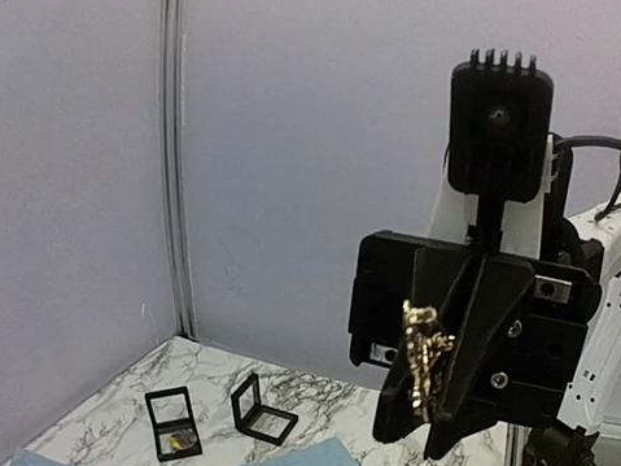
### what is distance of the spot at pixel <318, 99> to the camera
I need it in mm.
710

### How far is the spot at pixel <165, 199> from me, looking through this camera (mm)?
881

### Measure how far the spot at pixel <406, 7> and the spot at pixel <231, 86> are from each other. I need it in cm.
34.5

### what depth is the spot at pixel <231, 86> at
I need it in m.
0.778

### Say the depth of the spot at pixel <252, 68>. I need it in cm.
75.0

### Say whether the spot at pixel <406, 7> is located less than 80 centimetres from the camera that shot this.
Yes

